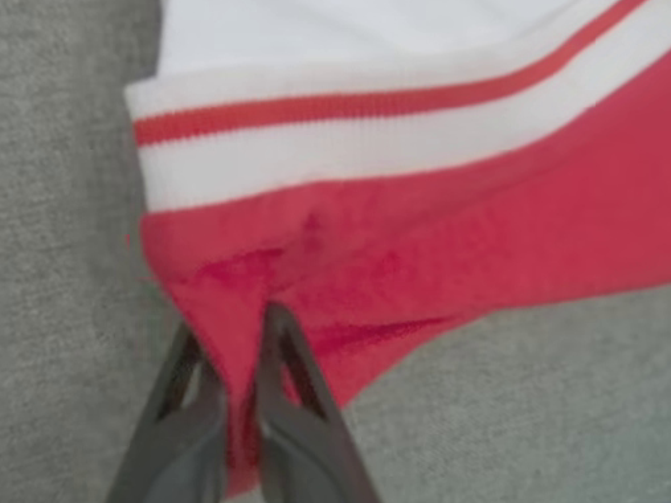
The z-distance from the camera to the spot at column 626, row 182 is 14.8 cm.
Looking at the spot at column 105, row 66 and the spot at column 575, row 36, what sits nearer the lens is the spot at column 105, row 66.
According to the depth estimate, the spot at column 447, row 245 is 13.0 cm from the camera.
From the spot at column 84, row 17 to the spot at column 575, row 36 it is 9.5 cm.
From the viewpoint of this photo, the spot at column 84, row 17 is 10.6 cm away.
